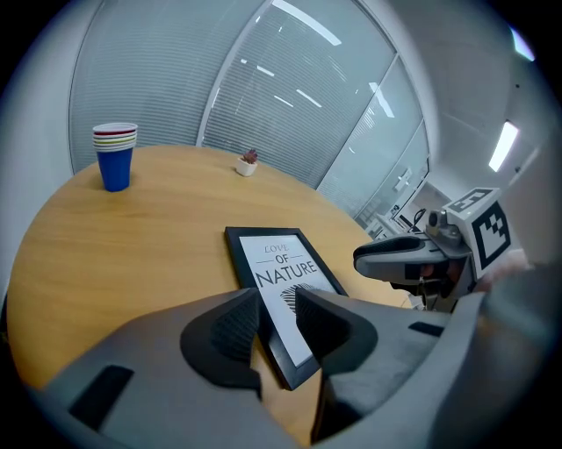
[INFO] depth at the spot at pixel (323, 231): 35.4 cm
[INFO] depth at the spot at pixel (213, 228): 19.1 cm
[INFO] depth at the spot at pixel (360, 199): 174.0 cm
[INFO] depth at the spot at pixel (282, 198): 40.6 cm
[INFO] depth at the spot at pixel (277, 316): 12.5 cm
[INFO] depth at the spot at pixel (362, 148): 114.6 cm
